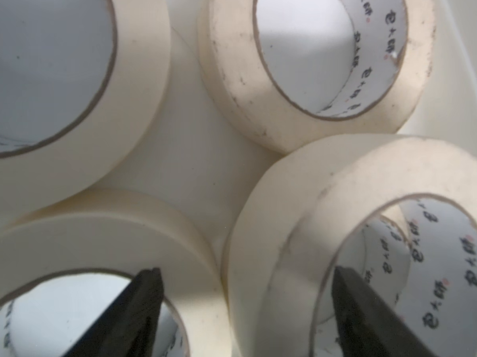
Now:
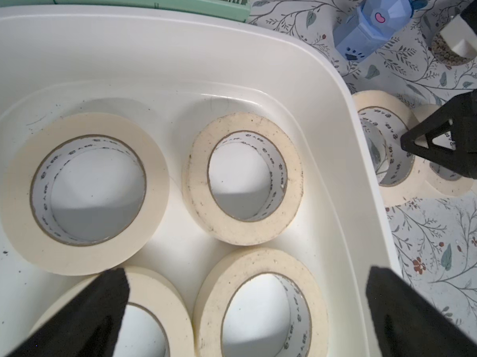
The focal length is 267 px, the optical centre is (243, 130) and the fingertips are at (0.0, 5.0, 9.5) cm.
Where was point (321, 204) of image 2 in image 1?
[453, 98]
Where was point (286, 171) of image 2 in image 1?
[404, 24]
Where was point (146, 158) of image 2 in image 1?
out of view
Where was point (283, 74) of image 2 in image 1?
out of view
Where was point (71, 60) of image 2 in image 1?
out of view
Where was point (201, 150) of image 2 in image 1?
out of view
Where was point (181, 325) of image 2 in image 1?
[205, 302]
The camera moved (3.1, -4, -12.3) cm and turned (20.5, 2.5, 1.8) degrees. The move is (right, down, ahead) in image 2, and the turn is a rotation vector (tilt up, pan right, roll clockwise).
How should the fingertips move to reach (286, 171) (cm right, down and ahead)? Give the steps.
Same point in image 1: (404, 24)
Lens distortion: small
Without the rotation = (404, 24) rotated by (-20.5, -2.5, -1.8) degrees = (376, 122)
Disparity in x = 376 - 286 = 90 px
Pixels from centre = 376 - 243 = 133 px
Depth = (focal length * move right - pixels from centre * move ahead) / disparity = (267 * 3.1 - 133 * (-12.3)) / 90 = (827.7 - (-1635.9)) / 90 = 2463.6 / 90 = 27.4 cm
Right of the camera ~ 4.3 cm
Down from the camera ~ 3.9 cm
Offset = (right, down, depth) - fingertips = (4.3, 3.9, 27.4) - (0.0, 5.0, 9.5) = (4.3, -1.1, 17.9) cm
Would the fingertips close on that exact spot? no
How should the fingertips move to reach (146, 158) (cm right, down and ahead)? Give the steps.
Same point in image 1: out of view, so can't triangulate
Estimated depth ~ 22.8 cm
Right of the camera ~ -8.3 cm
Down from the camera ~ 2.2 cm
Offset = (right, down, depth) - fingertips = (-8.3, 2.2, 22.8) - (0.0, 5.0, 9.5) = (-8.3, -2.8, 13.3) cm
Would the fingertips close on that exact spot? no
